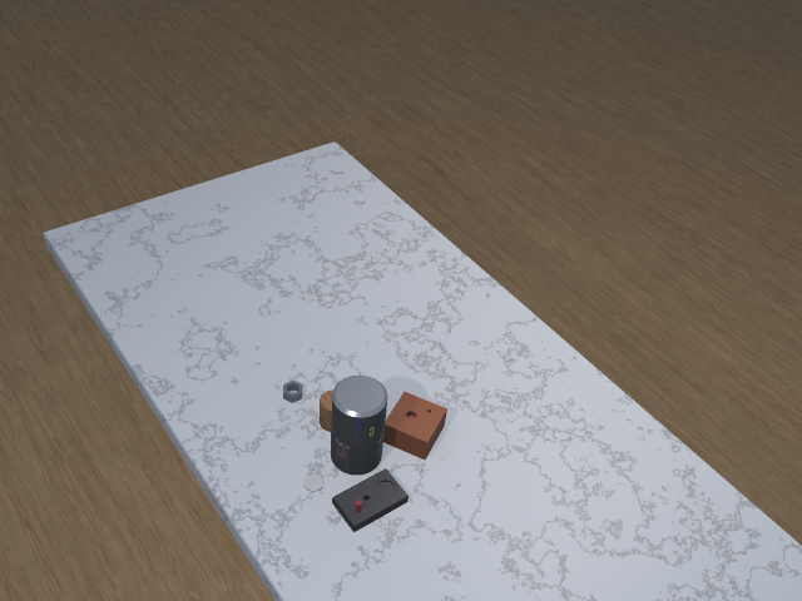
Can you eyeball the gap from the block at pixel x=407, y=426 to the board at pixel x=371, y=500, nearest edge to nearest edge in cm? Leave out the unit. 4.4
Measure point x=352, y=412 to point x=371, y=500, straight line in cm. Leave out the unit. 12.0
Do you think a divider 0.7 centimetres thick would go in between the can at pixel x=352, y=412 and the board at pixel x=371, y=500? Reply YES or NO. YES
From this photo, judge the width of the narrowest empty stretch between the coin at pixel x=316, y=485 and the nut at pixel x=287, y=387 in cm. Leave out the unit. 12.1
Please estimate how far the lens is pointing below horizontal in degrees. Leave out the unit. 42
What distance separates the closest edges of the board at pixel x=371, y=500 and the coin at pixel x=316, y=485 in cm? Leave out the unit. 2.5
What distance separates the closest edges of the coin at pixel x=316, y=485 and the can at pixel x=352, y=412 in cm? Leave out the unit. 2.3
